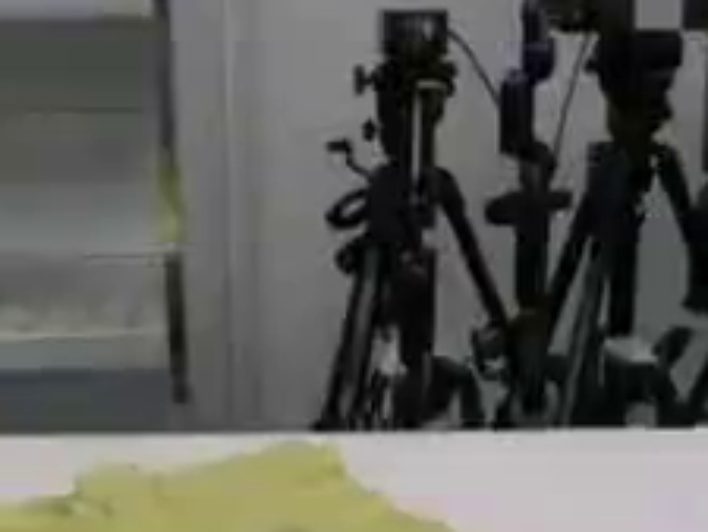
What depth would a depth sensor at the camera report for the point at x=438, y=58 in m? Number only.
1.10

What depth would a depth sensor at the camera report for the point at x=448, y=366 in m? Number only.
1.18

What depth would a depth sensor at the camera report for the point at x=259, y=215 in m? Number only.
1.62

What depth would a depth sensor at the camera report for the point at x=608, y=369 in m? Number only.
1.29

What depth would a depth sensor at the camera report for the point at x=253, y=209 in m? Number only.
1.61

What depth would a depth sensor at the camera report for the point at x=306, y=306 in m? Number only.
1.64

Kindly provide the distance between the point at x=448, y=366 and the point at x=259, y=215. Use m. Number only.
0.54

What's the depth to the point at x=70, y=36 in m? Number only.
1.42

